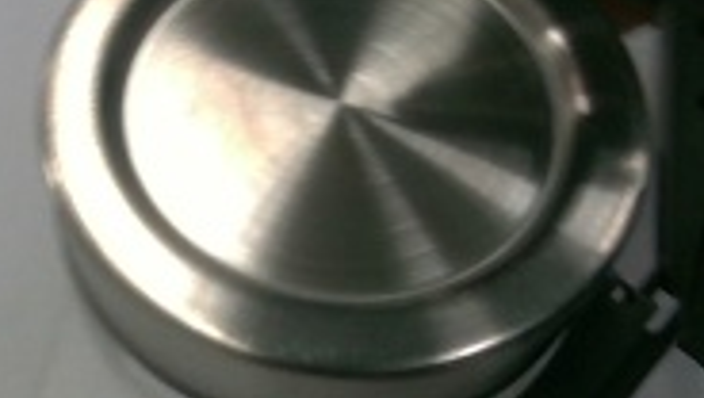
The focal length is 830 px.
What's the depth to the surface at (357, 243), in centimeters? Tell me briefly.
The surface at (357, 243) sits 9.9 centimeters from the camera.
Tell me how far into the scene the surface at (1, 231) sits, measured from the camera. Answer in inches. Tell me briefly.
The depth of the surface at (1, 231) is 9.4 inches.
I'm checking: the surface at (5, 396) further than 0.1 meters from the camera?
yep
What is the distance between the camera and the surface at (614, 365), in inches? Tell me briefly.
The camera sees the surface at (614, 365) at a depth of 5.1 inches.
